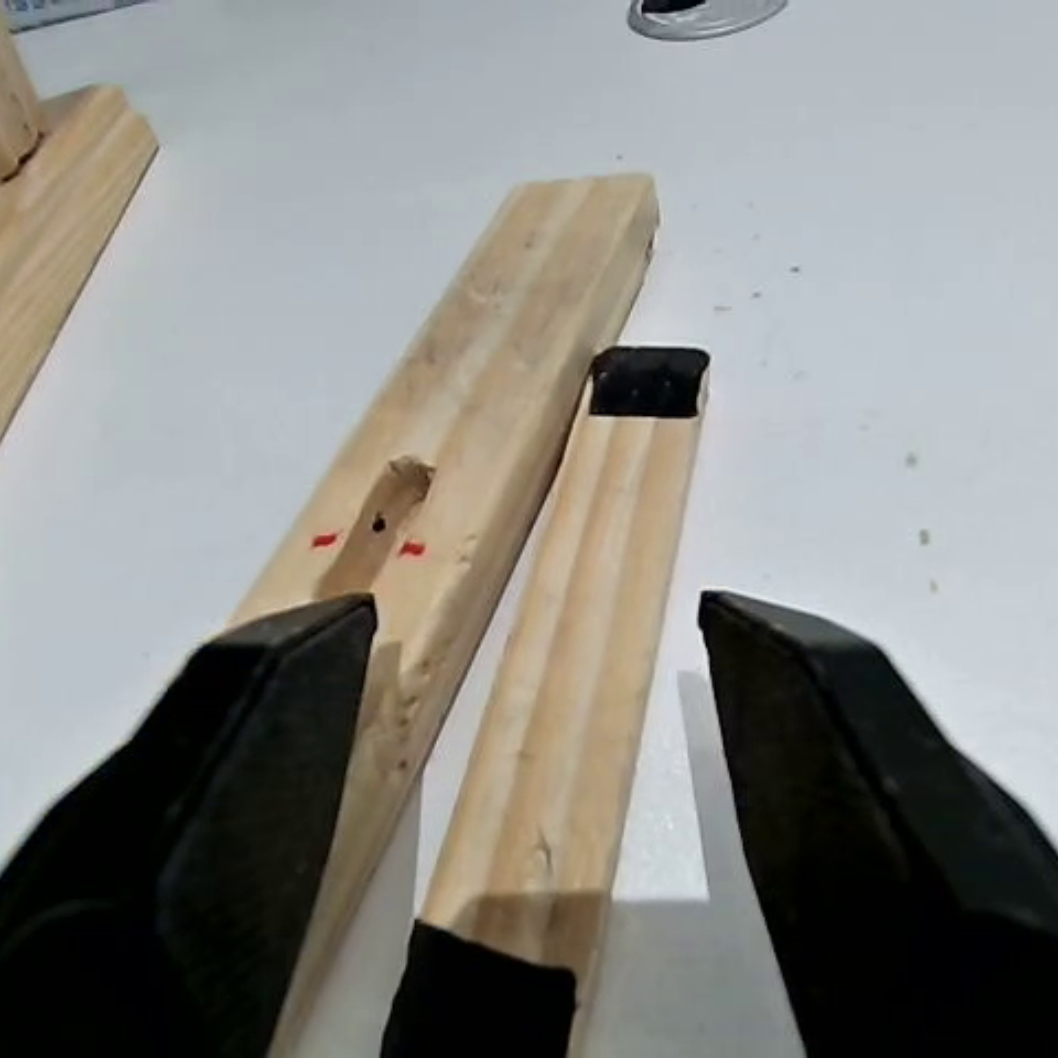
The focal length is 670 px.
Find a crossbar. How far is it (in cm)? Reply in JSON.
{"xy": [609, 516], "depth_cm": 11.9}
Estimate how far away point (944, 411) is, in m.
0.13
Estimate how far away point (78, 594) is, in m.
0.15
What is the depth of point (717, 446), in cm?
13.9
